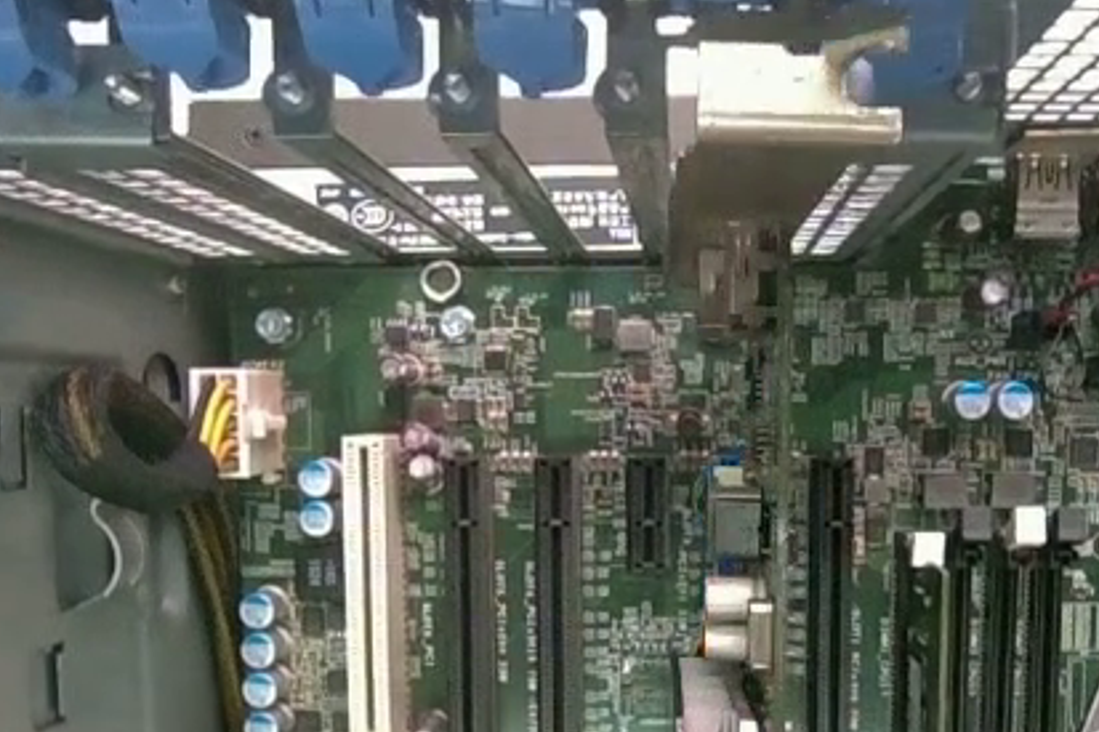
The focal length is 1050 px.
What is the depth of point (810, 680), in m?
0.24
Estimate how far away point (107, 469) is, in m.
0.18
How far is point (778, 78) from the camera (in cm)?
11.6
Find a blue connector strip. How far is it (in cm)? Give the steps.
Location: (182, 19)
Edge pixels: (118, 23), (248, 23)
Size in the image = 248 − 118 = 130 px
Actual size ≈ 1.4 cm
Depth = focal length × actual size ÷ size in the image = 1050 × 1.4 ÷ 130 = 11.3 cm
